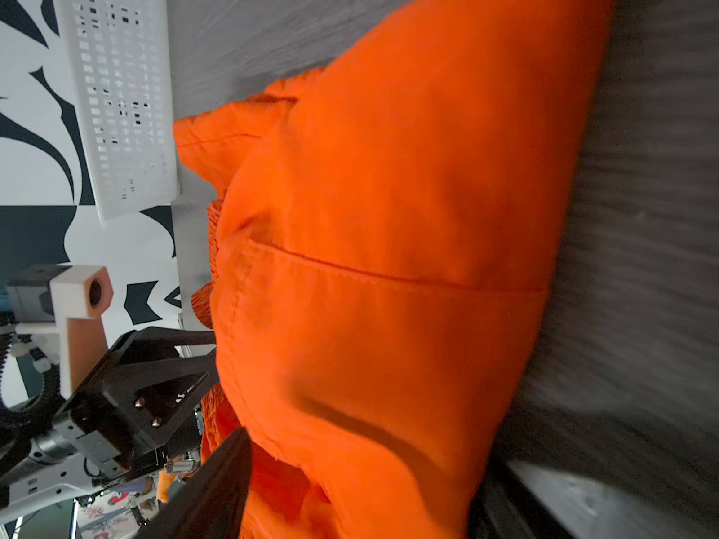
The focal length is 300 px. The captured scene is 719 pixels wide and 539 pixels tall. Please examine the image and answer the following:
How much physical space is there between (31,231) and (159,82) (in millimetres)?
416

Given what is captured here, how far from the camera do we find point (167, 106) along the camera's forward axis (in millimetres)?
405

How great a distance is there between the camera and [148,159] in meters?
0.415

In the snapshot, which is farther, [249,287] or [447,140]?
[249,287]

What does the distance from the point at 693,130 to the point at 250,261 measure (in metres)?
0.094

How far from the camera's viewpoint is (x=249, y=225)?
90 millimetres

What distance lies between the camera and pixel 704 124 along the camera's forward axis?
5.0cm

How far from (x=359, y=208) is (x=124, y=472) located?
28.1 cm

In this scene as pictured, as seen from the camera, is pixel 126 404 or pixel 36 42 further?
pixel 36 42

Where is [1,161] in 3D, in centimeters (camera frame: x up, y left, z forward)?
(17.2, 60.4, 49.7)

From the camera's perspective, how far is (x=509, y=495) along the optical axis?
0.208ft

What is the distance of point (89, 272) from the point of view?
20.6 cm

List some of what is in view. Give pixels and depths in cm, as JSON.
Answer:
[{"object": "orange shorts", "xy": [406, 234], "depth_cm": 6.1}]

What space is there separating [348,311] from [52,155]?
0.747 meters

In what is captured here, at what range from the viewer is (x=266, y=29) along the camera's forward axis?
16.5 cm

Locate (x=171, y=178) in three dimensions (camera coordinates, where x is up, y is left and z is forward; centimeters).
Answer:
(13.0, 28.5, 45.2)

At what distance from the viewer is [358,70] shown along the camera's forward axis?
66mm

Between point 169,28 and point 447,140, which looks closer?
point 447,140
